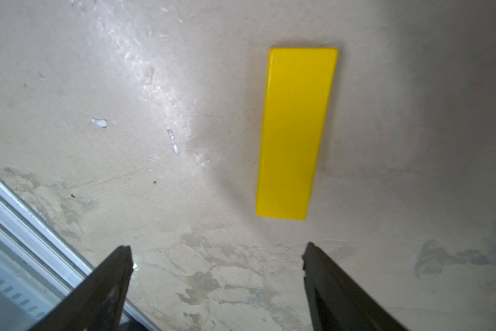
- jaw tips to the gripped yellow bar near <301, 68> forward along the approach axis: 3.8 centimeters
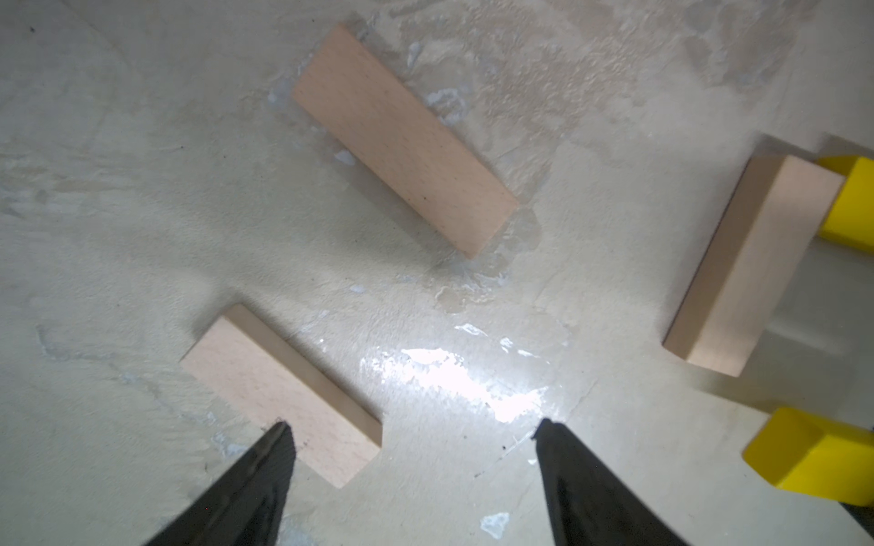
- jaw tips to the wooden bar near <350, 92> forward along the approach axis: 6.2 centimeters
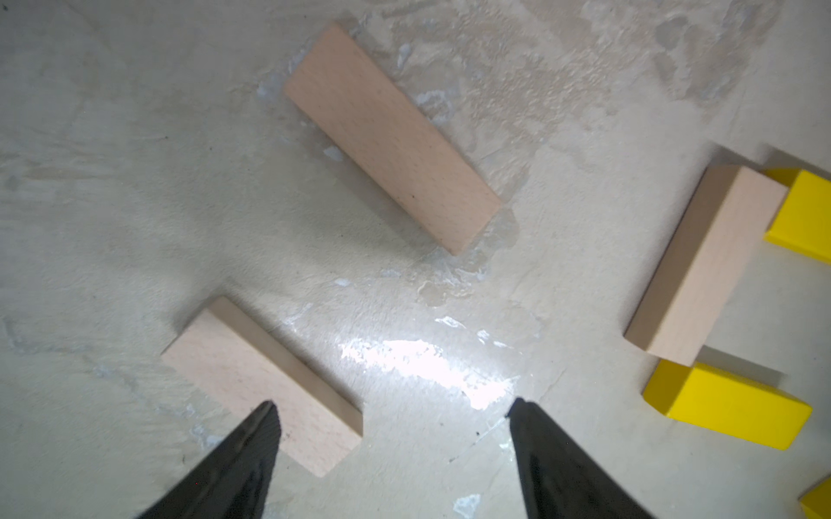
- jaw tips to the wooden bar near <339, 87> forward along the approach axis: 5.6 centimeters
